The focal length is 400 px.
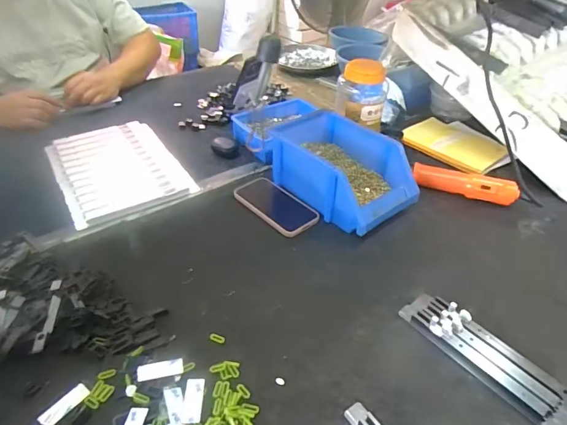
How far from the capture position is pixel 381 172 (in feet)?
2.365

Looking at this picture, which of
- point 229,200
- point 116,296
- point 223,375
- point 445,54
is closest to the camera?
point 223,375

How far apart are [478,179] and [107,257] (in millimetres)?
657

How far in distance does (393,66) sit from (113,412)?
0.954 m

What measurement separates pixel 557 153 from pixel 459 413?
20.87 inches

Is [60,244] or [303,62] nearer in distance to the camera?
[60,244]

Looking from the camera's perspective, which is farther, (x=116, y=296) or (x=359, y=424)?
(x=116, y=296)

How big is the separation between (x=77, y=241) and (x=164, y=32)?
196.8cm

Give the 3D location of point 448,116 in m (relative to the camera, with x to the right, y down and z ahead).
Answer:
(0.413, -0.241, 0.996)

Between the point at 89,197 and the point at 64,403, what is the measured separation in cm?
38.6

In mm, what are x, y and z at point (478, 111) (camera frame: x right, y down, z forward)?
(401, -208, 818)

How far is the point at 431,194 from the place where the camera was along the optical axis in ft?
2.399

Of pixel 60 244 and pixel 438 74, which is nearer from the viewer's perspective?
pixel 60 244

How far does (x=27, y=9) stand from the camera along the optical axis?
1015 millimetres

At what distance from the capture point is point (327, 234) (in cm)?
66.5

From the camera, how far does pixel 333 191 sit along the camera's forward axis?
2.140 feet

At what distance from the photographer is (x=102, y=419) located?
42.4 centimetres

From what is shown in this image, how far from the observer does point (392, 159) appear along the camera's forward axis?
0.702 metres

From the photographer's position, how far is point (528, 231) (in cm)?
68.2

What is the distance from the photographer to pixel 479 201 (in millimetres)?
721

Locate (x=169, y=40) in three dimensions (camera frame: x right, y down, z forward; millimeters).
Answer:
(-651, -985, 2273)

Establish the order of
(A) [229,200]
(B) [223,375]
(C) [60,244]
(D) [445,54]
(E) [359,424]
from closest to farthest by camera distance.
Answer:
(E) [359,424], (B) [223,375], (C) [60,244], (A) [229,200], (D) [445,54]

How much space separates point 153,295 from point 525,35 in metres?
0.912
